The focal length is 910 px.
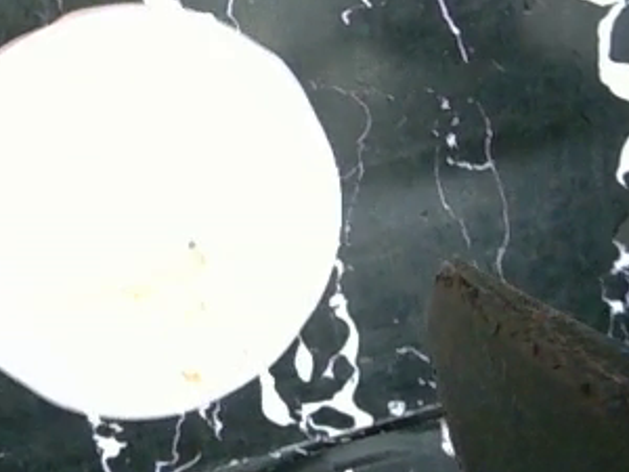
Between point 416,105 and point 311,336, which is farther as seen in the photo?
point 311,336

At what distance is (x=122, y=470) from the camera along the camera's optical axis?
344 millimetres

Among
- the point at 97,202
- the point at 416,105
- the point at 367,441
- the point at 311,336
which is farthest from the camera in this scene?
the point at 367,441

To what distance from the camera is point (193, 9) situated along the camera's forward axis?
0.925 ft

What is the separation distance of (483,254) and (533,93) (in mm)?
60

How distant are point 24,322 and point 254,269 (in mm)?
49

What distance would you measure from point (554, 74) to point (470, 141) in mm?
36

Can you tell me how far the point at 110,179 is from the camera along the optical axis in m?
0.180

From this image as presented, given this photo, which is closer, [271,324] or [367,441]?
[271,324]

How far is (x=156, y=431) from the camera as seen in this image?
1.116 feet

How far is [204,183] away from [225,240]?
13 millimetres

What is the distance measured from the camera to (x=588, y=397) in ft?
0.334

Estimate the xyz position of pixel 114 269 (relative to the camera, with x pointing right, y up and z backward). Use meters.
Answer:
(-0.042, -0.007, -0.185)

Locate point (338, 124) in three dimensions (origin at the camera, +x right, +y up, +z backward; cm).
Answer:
(0.7, 3.8, -30.9)

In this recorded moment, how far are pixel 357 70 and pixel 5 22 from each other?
0.379 ft

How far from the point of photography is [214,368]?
0.642 ft

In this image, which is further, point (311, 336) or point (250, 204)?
point (311, 336)

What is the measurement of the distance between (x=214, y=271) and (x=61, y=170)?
0.125ft

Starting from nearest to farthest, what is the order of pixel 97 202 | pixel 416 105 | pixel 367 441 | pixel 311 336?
1. pixel 97 202
2. pixel 416 105
3. pixel 311 336
4. pixel 367 441

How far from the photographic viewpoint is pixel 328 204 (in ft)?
0.651

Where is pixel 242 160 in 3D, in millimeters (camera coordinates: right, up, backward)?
(-15, 16, -186)

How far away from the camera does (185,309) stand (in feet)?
0.624

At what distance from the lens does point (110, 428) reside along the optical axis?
335 millimetres
